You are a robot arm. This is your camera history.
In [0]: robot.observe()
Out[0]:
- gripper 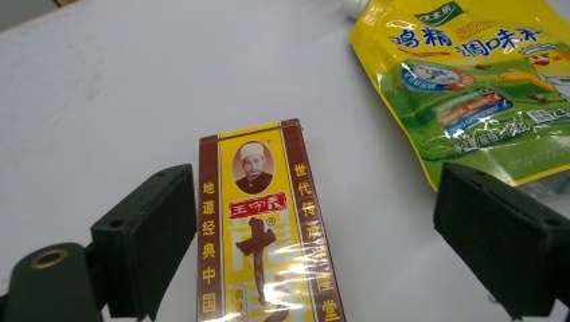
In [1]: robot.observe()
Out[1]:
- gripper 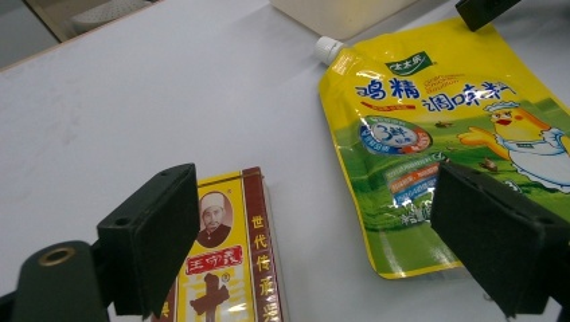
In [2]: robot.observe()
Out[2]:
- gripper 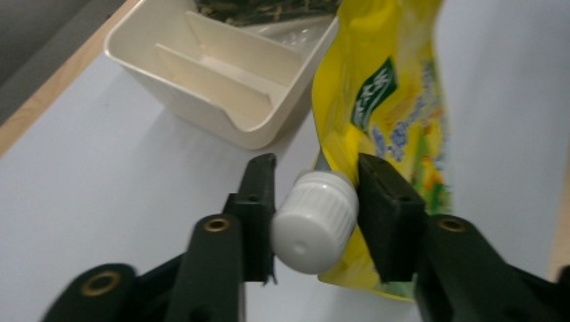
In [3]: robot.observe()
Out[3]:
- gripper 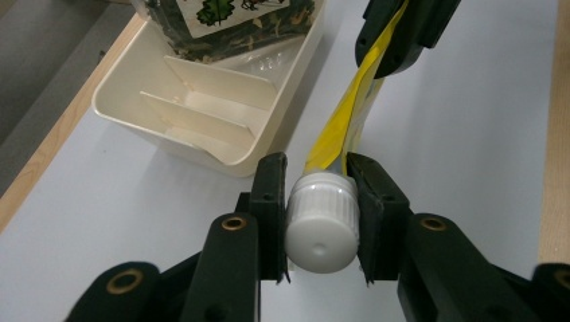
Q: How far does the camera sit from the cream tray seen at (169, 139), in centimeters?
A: Its depth is about 21.9 centimeters.
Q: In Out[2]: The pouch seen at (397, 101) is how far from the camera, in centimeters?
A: 13.8 centimeters or so.
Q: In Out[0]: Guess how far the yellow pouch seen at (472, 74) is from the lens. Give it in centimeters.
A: Estimated at 17.3 centimeters.
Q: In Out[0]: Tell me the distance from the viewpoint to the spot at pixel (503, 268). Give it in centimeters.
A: Roughly 6.9 centimeters.
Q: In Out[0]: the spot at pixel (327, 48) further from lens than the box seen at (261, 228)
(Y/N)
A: Y
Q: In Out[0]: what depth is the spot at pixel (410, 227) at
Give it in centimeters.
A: It's 14.8 centimeters away.
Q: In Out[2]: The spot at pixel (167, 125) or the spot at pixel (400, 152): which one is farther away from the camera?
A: I think the spot at pixel (167, 125).
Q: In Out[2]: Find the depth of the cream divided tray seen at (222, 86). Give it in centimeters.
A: About 25.9 centimeters from the camera.
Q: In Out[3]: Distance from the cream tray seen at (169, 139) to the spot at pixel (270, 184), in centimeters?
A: It's about 15.7 centimeters.
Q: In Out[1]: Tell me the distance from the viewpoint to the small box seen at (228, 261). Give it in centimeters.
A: I'd say 14.0 centimeters.
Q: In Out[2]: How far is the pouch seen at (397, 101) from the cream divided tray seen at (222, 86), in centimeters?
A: That's roughly 16.7 centimeters.
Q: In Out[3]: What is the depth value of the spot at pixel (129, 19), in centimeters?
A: Roughly 141.4 centimeters from the viewpoint.
